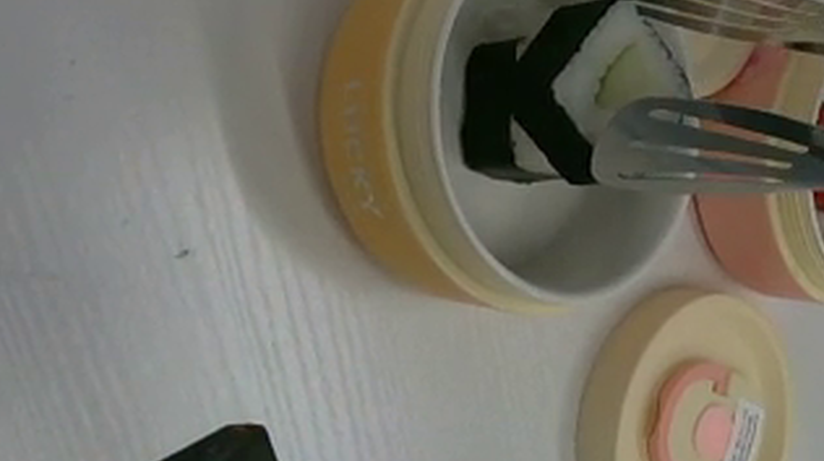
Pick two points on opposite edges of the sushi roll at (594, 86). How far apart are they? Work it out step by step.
Physical span ≈ 7.0 cm
Opposite edges: (463, 146), (675, 50)
Span in pixels = √((675 - 463)² + (146 - 50)²) = 233 px
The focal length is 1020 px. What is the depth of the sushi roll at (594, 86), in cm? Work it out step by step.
Distance = focal length × physical span / span in pixels = 1020 × 7.0 / 233 = 30.6 cm
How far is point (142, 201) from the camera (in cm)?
26.4
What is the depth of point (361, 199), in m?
0.29
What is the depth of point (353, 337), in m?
0.31
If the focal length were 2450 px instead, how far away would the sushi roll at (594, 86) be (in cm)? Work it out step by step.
Distance = focal length × physical span / span in pixels = 2450 × 7.0 / 233 = 73.6 cm
